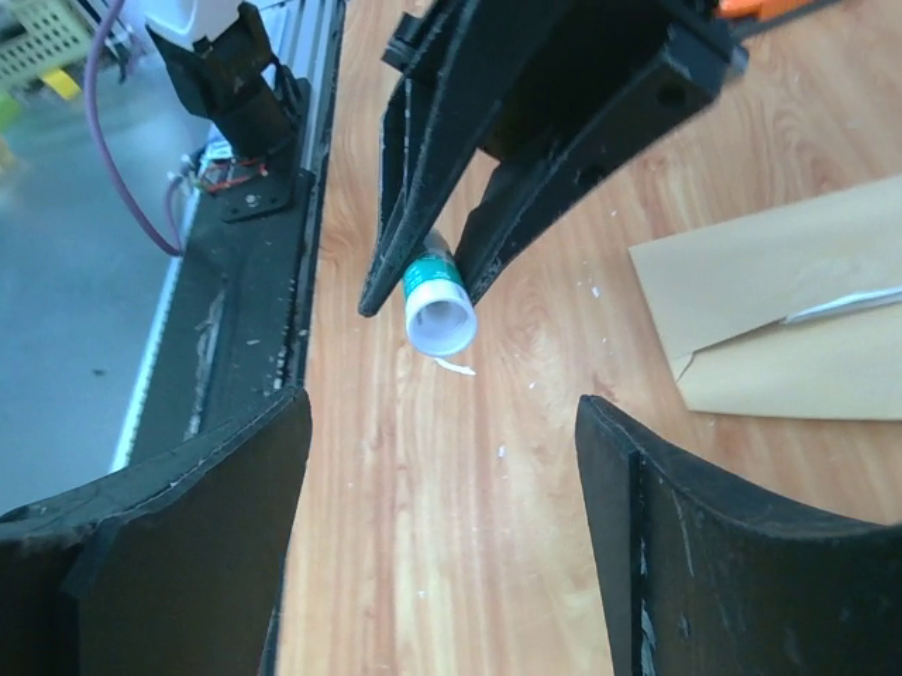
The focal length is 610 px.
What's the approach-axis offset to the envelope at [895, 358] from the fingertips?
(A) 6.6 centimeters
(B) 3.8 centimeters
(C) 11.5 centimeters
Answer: C
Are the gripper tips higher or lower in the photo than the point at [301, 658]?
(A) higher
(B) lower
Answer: A
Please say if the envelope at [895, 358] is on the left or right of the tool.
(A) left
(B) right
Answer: B
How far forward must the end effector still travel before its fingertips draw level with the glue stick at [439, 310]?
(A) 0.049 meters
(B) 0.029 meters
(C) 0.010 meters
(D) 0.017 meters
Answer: B
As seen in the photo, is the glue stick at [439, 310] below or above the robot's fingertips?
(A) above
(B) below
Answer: A
